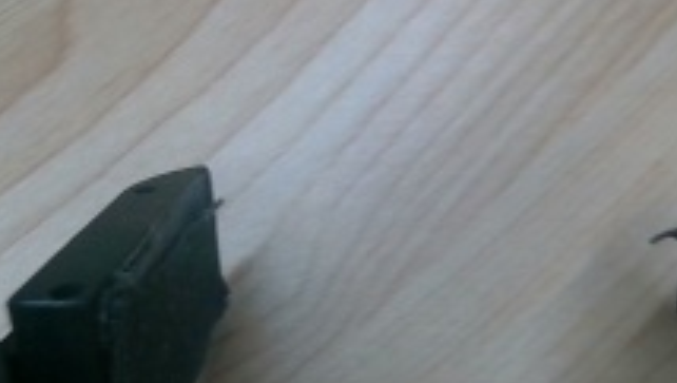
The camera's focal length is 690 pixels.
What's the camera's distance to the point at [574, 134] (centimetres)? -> 11.7 cm
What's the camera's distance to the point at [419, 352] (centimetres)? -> 10.1 cm
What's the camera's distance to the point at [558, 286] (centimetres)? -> 10.4 cm
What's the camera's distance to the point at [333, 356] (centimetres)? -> 10.2 cm
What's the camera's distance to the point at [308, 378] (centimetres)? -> 10.1 cm
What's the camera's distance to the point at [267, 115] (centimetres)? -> 12.2 cm
